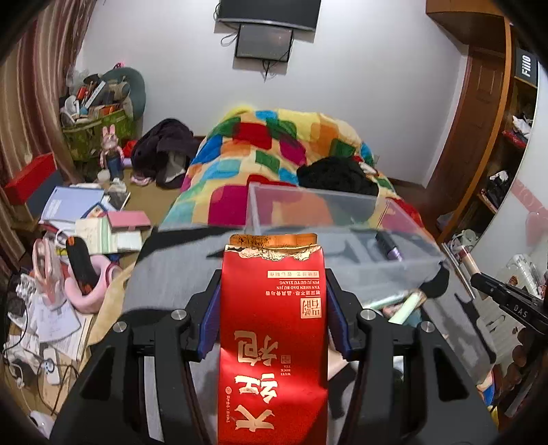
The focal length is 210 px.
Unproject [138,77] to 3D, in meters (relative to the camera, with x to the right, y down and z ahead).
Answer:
(-1.076, -1.139, 1.106)

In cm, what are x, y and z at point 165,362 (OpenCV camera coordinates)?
(-3.4, 4.5, 4.9)

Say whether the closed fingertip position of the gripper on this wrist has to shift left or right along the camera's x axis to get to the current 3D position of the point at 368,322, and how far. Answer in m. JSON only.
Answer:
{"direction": "right", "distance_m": 0.036}

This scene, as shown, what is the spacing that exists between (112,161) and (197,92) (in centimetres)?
97.3

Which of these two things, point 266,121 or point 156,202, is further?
point 266,121

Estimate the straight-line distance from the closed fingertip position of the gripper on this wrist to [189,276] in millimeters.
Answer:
142

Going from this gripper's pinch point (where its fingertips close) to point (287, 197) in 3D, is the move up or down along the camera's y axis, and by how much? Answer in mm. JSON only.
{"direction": "up", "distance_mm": 70}

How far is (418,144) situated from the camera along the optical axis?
1800 mm

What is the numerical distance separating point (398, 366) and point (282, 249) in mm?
197

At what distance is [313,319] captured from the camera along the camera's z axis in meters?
0.091

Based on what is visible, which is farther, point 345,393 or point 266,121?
point 266,121

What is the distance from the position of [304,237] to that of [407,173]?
8.337 ft

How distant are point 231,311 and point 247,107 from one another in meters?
1.731

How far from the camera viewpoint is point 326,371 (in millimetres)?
81

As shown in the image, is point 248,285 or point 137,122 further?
point 137,122

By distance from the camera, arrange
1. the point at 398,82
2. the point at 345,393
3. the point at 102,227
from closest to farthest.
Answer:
the point at 345,393 < the point at 102,227 < the point at 398,82

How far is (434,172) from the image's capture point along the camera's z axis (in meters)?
1.896

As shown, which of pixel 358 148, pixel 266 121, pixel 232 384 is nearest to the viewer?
pixel 232 384

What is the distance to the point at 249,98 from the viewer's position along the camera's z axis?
1468 mm

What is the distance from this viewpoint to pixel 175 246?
10.58 inches

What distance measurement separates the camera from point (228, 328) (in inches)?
3.51

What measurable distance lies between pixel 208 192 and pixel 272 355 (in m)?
0.478

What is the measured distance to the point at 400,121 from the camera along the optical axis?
64.34 inches

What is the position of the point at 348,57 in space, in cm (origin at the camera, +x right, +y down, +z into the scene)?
(59.7, -133.0, 124.8)

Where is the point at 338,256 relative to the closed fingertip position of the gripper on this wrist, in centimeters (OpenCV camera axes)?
(9.7, 1.9, 17.6)

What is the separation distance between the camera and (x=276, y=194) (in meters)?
0.303

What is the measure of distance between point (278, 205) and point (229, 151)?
0.494 meters
